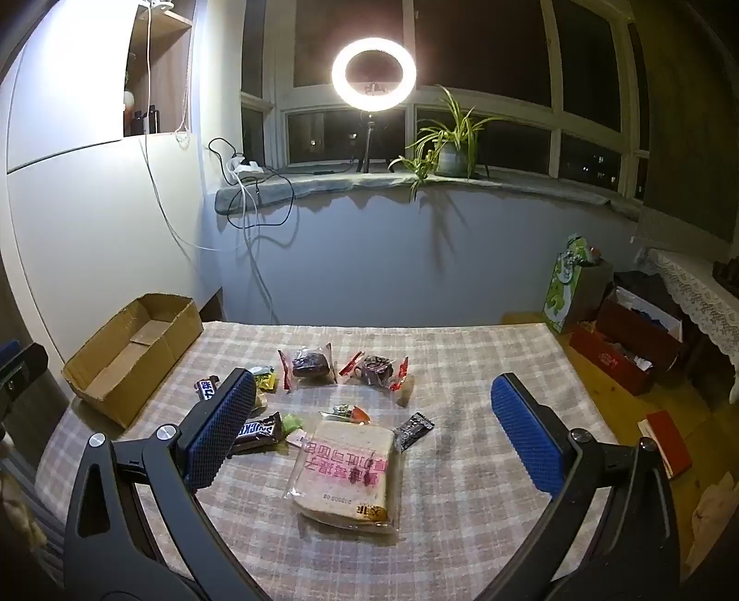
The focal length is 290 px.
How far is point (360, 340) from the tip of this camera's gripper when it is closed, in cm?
30.7

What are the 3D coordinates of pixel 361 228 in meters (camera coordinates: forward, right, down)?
(0.792, -0.027, -0.177)

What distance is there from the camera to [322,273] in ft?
2.804

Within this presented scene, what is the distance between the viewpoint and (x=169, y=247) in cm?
59.7

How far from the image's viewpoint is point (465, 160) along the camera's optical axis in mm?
696

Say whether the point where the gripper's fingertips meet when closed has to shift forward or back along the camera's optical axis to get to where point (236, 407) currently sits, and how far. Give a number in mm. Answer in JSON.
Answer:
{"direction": "back", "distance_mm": 43}

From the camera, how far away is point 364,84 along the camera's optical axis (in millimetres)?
737

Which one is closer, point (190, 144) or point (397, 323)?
point (190, 144)

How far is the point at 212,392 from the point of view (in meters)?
0.304

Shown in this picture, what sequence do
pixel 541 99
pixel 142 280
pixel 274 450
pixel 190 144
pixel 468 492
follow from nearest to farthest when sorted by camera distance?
pixel 468 492
pixel 274 450
pixel 142 280
pixel 190 144
pixel 541 99

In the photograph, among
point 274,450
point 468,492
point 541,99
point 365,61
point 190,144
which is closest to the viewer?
point 468,492

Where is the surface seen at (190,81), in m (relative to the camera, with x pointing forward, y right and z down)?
(0.541, -0.540, -0.624)

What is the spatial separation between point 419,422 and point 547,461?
0.252 meters

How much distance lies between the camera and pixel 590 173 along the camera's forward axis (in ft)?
4.318

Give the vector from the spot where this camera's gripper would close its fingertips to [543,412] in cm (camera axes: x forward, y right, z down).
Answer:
(-5.6, 5.5, 0.3)

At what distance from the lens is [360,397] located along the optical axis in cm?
33.5

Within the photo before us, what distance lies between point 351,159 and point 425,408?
4.526ft

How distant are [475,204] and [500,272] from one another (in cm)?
23.9

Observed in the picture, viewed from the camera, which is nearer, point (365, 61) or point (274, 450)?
point (274, 450)

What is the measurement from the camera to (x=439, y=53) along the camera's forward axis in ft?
3.586

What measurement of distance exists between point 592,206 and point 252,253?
1.143 meters

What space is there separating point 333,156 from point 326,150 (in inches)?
2.10

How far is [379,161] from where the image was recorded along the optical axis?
1405mm

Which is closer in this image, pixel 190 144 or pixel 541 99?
pixel 190 144

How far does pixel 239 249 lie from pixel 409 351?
66.7cm

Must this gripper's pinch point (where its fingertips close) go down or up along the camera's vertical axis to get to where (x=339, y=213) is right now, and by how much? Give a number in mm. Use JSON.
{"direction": "up", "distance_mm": 252}

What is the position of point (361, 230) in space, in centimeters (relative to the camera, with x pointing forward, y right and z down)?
(79.5, -2.6, -17.1)
